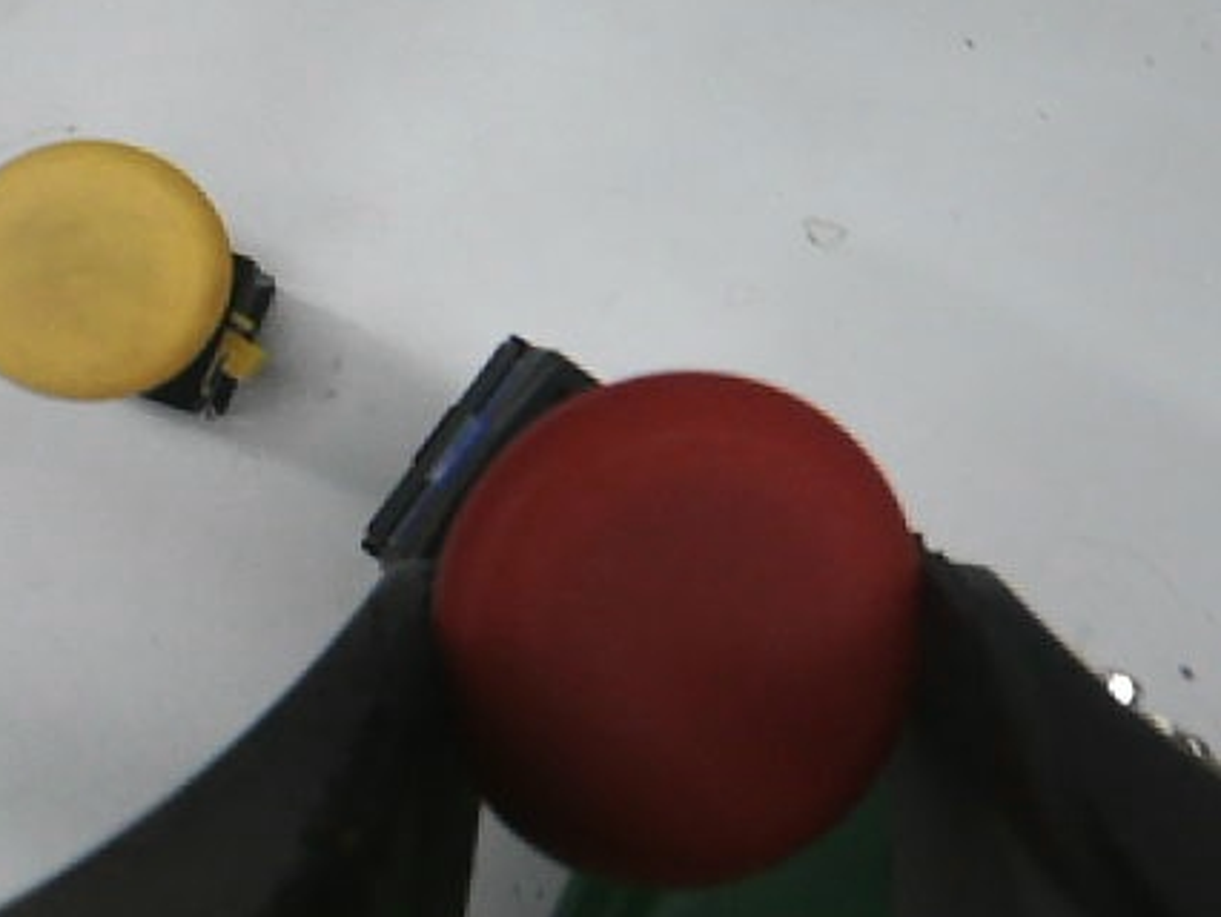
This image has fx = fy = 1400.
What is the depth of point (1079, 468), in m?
0.31
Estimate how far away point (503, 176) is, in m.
0.29
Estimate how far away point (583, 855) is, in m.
0.11
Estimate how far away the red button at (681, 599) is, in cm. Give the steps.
Actual span ~ 4.0 cm
Opposite edges: (625, 382), (751, 870)
Apparent span = sqrt((751 - 625)**2 + (870 - 382)**2) = 504 px
Depth = focal length * actual span / apparent span = 1400 * 4.0 / 504 = 11.1 cm
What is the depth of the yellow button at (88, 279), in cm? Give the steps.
Actual span ~ 3.7 cm
Opposite edges: (88, 141), (88, 396)
Apparent span = 396 - 141 = 255 px
Depth = focal length * actual span / apparent span = 1400 * 3.7 / 255 = 20.3 cm
